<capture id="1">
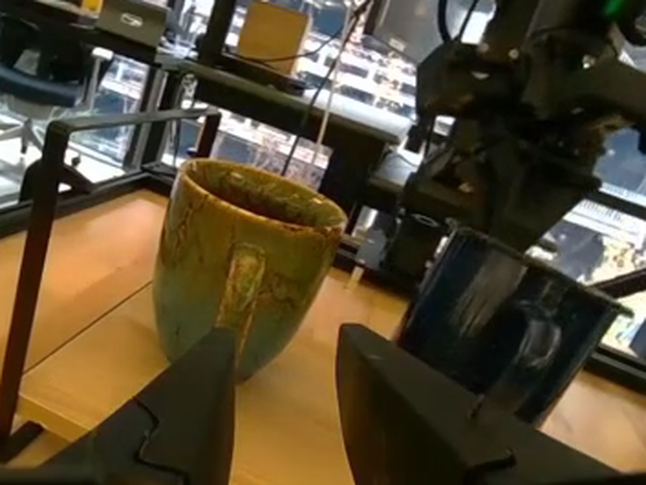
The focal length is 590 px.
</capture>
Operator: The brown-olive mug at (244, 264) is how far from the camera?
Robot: ~11.4 in
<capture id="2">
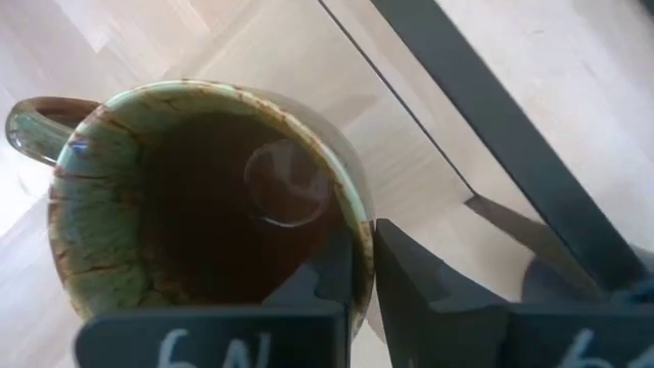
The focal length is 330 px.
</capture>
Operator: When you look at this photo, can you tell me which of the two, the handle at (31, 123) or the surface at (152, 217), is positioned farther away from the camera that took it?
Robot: the surface at (152, 217)
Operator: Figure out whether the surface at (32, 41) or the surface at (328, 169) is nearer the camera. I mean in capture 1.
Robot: the surface at (328, 169)
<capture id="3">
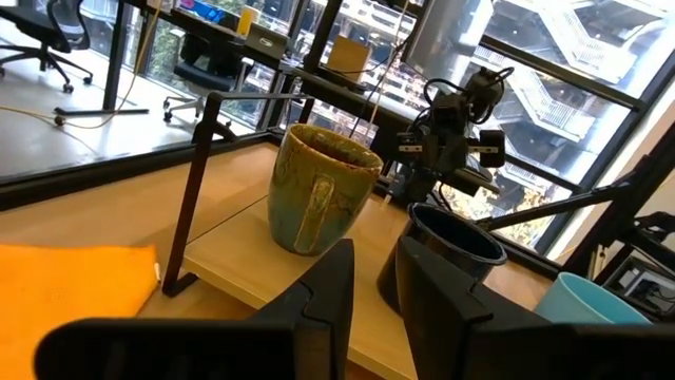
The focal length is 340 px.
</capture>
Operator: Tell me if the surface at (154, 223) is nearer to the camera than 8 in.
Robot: no
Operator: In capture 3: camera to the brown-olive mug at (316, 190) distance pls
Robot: ~11.5 in
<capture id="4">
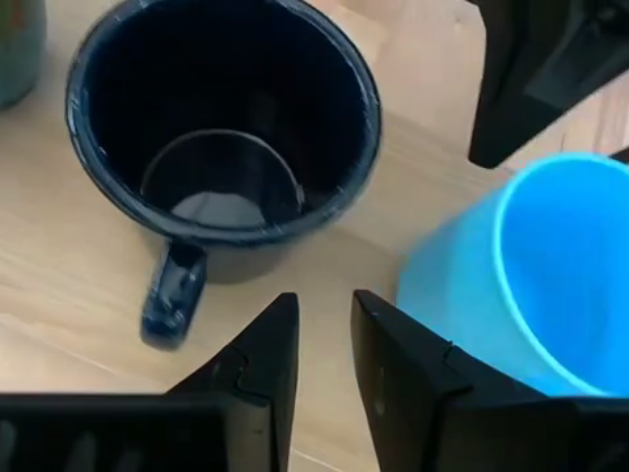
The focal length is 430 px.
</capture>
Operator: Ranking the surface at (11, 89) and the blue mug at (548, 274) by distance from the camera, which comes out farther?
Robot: the blue mug at (548, 274)
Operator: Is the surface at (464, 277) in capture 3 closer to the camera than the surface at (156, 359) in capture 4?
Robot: yes
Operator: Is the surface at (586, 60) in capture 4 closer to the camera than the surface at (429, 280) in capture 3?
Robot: no
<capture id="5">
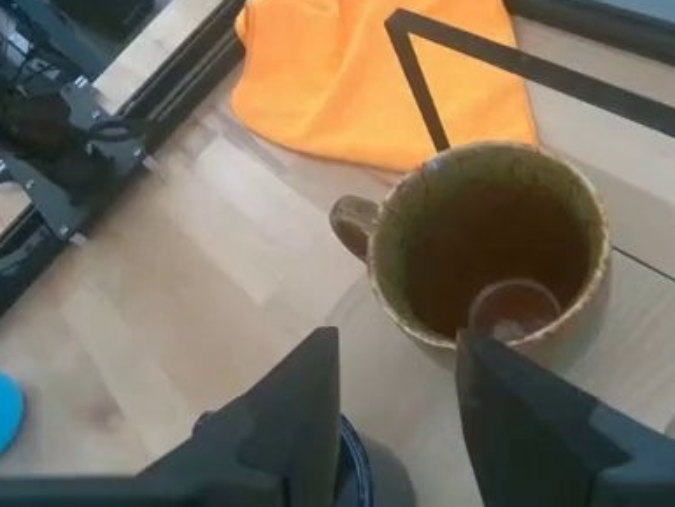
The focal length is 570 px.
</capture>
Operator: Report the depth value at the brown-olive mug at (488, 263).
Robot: ~12.6 in
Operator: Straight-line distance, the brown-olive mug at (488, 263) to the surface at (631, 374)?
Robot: ~3.7 in
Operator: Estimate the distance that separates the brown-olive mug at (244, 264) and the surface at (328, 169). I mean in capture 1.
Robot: ~35.5 in
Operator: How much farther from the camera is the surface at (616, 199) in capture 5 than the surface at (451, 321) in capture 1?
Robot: 3.1 in
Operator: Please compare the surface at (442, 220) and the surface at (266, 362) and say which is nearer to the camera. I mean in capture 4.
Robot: the surface at (266, 362)
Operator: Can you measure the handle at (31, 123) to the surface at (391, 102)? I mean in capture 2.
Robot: ~6.9 in
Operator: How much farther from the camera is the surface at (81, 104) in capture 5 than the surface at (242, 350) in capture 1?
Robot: 14.1 in
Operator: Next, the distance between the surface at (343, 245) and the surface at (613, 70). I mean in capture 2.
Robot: ~10.1 in
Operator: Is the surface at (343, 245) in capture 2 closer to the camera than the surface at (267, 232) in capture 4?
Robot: yes
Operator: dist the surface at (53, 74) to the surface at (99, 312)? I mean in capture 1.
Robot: ~119.7 in
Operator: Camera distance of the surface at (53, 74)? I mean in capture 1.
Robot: ~119.3 in
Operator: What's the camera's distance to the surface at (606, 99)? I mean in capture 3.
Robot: ~105.8 in
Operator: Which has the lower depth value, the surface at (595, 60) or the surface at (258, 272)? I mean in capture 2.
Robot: the surface at (258, 272)
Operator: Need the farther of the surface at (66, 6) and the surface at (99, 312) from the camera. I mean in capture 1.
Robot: the surface at (66, 6)
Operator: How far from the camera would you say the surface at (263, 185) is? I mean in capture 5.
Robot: ~21.0 in
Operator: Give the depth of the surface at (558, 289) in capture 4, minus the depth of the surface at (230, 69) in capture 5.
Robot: -16.2 in
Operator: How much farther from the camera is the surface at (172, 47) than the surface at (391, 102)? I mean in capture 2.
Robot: ~2.6 in
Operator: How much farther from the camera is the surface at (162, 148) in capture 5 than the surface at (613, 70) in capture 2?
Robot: 15.5 in
